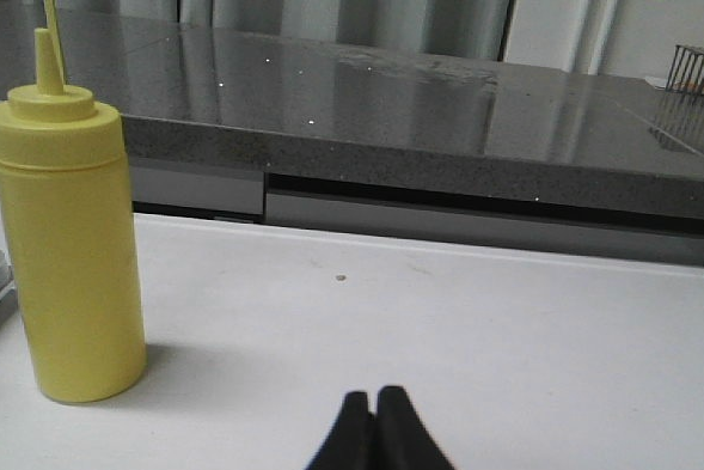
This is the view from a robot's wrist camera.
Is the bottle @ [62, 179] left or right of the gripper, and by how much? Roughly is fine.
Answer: 15 cm left
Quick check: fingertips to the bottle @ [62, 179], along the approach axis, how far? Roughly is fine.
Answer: about 18 cm
